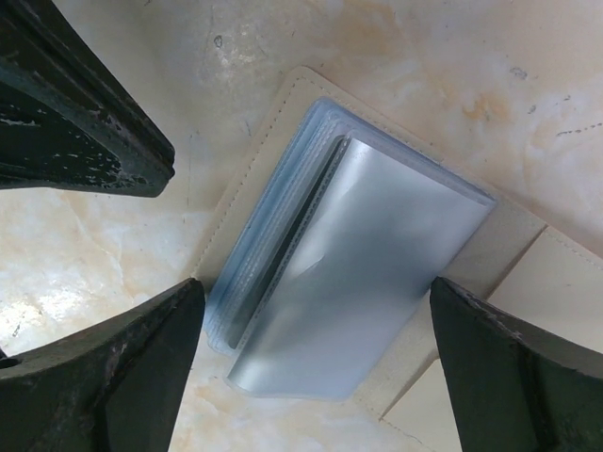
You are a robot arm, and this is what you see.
### Would you say the point at 560,431 is behind the point at 203,247, depth-wise, from the camera's view?
A: Yes B: No
B

### Would you say the point at 264,276 is behind the point at 66,357, depth-wise, from the camera's view?
A: Yes B: No
A

### Would you say the point at 429,31 is behind the point at 158,277, depth-wise, from the camera's view?
A: No B: Yes
A

### Tell me the distance between the camera and the point at 93,37.
A: 12.8cm B: 18.8cm C: 8.7cm D: 5.9cm
A

### What's the 3D distance the point at 560,431 to the point at 264,276?
A: 9.3cm B: 3.7cm C: 5.8cm D: 2.3cm
A

